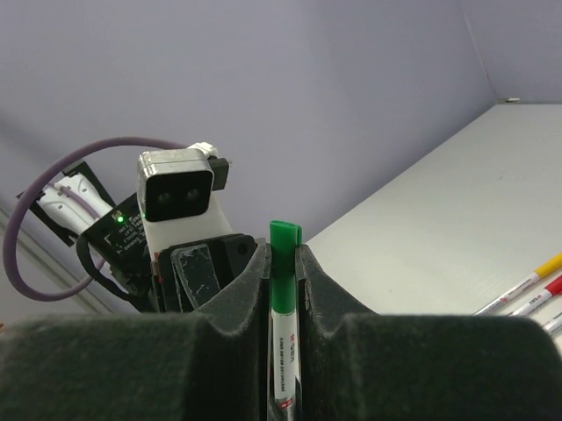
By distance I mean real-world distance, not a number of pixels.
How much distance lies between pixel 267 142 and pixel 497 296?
0.51m

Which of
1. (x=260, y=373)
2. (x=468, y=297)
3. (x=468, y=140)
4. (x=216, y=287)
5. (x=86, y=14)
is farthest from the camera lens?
(x=468, y=140)

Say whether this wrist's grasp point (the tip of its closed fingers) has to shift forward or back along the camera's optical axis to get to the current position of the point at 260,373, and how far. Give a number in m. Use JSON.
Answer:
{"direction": "back", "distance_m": 0.063}

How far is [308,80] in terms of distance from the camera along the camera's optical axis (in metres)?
0.72

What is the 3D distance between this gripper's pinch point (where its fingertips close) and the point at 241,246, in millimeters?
78

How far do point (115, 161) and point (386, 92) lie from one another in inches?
23.33

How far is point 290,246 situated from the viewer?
0.455ft

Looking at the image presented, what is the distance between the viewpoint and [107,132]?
2.195 feet

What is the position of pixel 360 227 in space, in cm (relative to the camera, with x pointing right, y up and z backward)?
(15.0, -2.5, -70.6)

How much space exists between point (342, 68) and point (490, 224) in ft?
1.43

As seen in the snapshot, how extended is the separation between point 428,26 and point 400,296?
59.7 cm

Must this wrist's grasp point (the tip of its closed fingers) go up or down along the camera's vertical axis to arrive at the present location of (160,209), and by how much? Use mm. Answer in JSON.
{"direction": "up", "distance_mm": 20}

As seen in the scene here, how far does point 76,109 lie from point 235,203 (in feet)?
1.17

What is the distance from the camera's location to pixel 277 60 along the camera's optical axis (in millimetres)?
695

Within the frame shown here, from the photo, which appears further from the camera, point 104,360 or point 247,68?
point 247,68

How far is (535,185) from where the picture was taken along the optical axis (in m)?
0.51

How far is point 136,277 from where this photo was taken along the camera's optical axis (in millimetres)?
278

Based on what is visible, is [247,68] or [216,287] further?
[247,68]

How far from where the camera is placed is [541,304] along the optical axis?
36.5 centimetres

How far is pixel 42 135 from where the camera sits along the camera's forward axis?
645 millimetres

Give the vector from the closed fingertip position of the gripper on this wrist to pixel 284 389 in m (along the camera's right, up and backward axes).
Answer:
(0.000, -0.069, -0.016)

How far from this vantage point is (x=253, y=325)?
0.235ft

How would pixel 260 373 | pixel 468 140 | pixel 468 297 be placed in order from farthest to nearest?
pixel 468 140, pixel 468 297, pixel 260 373

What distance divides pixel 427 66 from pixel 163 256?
76.7cm

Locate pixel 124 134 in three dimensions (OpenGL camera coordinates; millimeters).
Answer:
(-321, 159, -676)

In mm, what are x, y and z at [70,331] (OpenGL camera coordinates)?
(-22, -12, -34)
